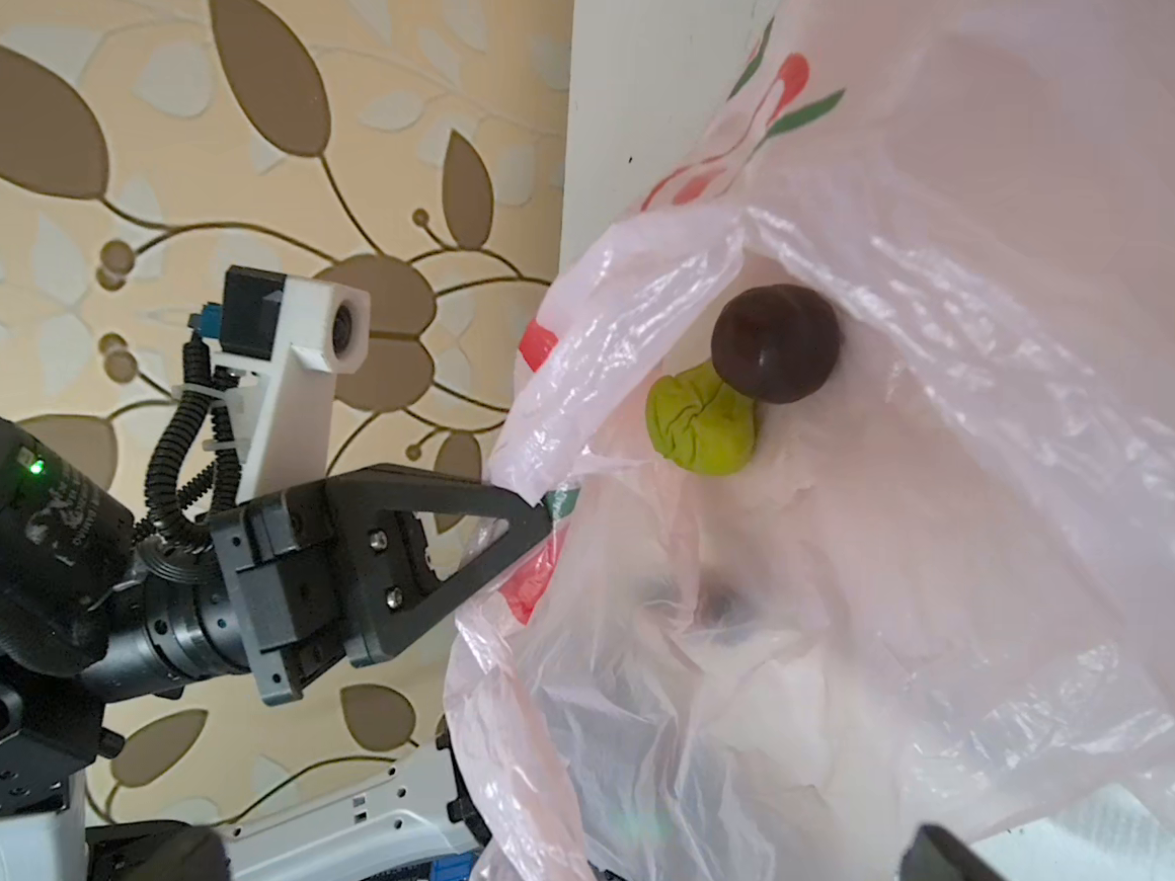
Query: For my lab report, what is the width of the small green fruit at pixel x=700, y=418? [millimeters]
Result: 63 millimeters
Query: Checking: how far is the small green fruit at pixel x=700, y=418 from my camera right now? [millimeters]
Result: 391 millimeters
